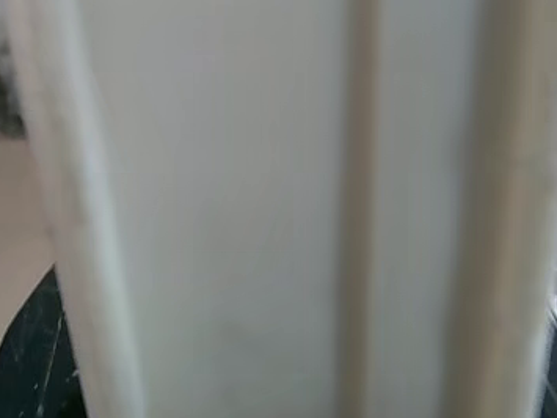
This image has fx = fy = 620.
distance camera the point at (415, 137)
~2.2 inches
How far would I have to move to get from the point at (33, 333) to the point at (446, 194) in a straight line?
~1.8 inches
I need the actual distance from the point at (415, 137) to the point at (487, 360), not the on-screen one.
~1.0 inches
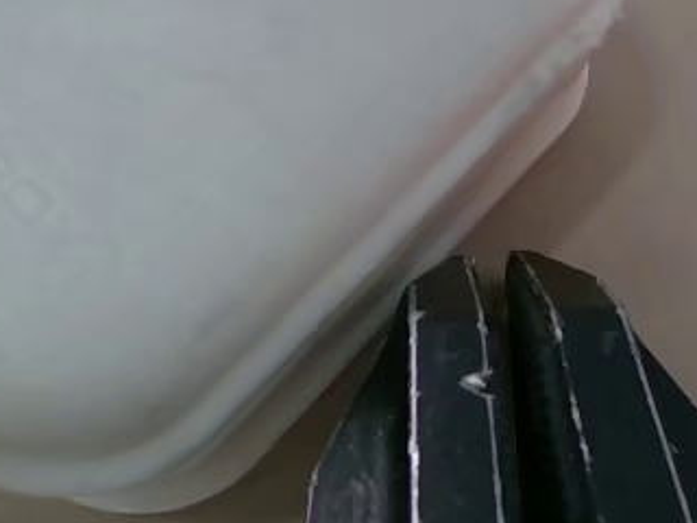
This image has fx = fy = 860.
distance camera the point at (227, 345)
~3.0 inches
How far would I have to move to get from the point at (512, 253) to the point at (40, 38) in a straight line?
~2.0 inches
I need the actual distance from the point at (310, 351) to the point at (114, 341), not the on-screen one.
~0.7 inches
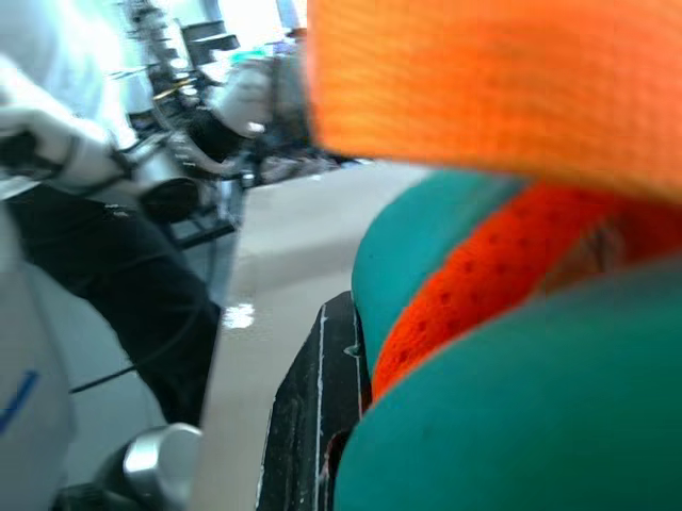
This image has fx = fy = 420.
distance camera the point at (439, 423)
~2.0 inches
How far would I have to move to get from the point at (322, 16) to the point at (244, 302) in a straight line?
~15.6 inches
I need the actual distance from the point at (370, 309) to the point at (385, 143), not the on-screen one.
~1.1 inches
